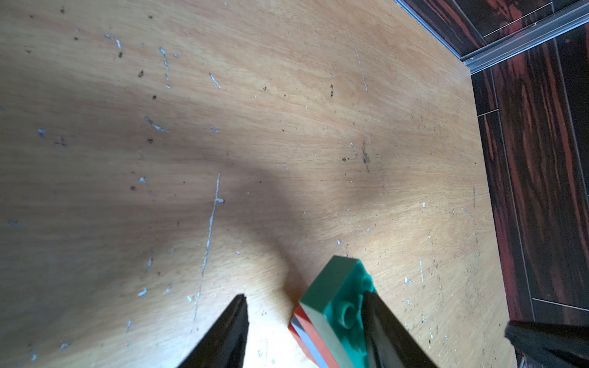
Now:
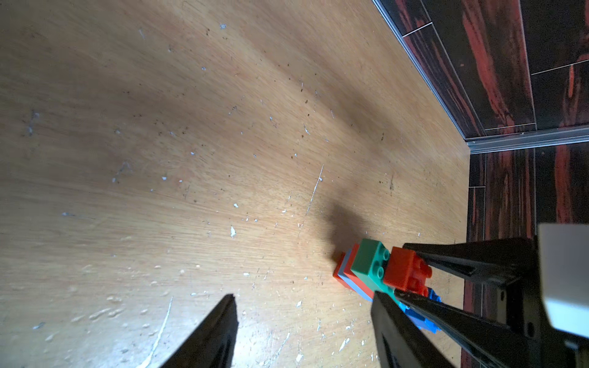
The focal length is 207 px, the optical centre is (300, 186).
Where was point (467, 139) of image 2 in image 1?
[462, 57]
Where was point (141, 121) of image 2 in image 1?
out of view
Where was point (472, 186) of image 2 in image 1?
[481, 113]
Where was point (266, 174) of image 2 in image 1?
[63, 249]
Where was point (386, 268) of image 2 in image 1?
moved
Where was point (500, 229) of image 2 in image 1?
[528, 156]
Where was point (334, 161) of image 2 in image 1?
[242, 160]
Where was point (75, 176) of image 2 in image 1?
out of view
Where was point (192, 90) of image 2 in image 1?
out of view
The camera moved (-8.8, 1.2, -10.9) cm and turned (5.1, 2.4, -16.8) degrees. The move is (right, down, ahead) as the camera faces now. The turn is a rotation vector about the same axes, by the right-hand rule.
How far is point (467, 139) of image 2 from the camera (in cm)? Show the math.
Match in image 1: (462, 57)
Lens distortion: small, but non-square pixels can throw off triangulation
Depth by eye ≈ 69.6 cm
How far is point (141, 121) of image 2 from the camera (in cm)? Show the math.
Match in image 1: out of view, so can't triangulate
Depth by eye ≈ 14.0 cm
